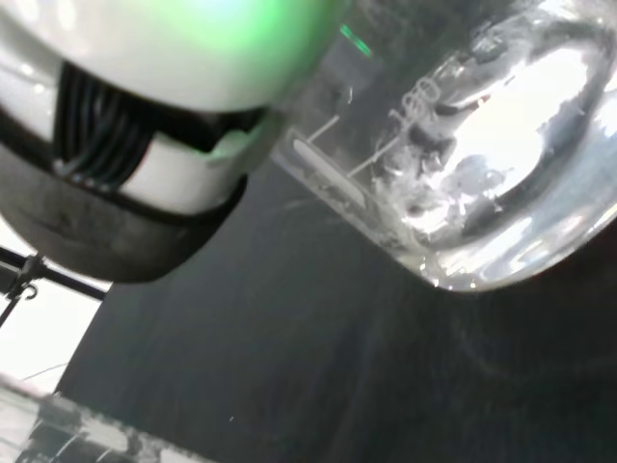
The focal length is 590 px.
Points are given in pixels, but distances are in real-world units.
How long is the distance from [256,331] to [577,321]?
0.485ft

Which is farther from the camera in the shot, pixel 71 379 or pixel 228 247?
pixel 71 379

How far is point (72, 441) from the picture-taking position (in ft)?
0.367

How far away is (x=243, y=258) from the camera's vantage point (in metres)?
0.308

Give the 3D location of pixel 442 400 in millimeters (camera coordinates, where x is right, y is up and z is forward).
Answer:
(29, -38, 132)

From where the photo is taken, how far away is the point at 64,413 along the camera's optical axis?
11.6 centimetres

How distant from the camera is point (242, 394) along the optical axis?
0.719ft

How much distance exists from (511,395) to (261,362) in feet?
0.390

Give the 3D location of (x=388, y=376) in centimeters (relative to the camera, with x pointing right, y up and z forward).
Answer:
(2.0, -3.7, 15.3)

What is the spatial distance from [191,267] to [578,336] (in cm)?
30.5

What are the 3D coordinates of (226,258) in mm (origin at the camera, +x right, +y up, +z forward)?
(-48, -15, 334)

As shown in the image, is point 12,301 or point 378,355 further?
point 12,301

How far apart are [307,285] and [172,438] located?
3.67 inches

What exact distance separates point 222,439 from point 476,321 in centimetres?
11.6

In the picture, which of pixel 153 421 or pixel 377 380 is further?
pixel 153 421

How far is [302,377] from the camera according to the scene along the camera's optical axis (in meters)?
0.189

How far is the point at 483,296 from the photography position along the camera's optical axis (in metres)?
0.139

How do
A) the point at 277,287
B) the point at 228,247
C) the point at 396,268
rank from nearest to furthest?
the point at 396,268, the point at 277,287, the point at 228,247

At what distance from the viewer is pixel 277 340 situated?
21.9 centimetres

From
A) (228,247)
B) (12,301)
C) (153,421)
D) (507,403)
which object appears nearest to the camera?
(507,403)

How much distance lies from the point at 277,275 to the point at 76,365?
1.202 ft

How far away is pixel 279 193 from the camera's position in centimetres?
31.9

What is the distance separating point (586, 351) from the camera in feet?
0.357
